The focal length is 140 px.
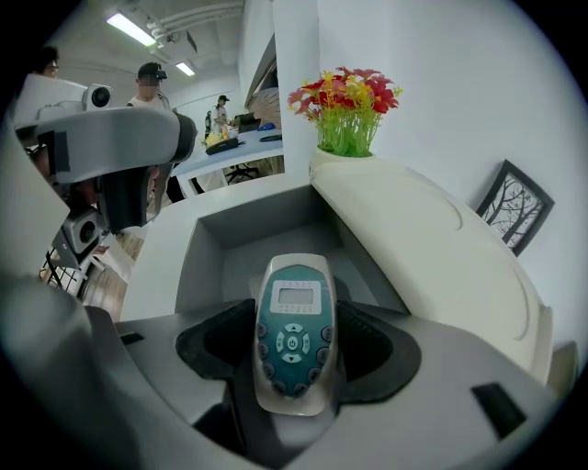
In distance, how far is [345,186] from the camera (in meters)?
0.12

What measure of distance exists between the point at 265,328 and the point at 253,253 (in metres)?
0.09

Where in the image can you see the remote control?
[294, 317]

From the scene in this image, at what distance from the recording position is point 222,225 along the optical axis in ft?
0.45

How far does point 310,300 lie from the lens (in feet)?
0.28

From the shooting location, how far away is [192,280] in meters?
0.09

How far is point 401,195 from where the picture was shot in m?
0.11

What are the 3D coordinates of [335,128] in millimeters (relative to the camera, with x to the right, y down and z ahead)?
(54, -143, 156)

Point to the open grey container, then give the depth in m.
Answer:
[229,235], 0.149 m

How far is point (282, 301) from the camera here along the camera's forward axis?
0.282 ft

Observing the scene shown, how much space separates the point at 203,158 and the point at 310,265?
0.84 metres

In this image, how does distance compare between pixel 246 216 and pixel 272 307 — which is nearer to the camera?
pixel 272 307

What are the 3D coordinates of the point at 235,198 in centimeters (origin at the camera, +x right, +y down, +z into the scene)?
(-12.4, -7.5, 27.0)

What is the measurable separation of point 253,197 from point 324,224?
16.2 centimetres

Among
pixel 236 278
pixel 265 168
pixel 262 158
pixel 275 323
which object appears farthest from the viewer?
pixel 265 168

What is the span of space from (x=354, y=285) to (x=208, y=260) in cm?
14.6

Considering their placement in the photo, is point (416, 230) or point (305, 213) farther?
point (305, 213)

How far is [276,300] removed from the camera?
87mm

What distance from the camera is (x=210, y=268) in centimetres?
12.5
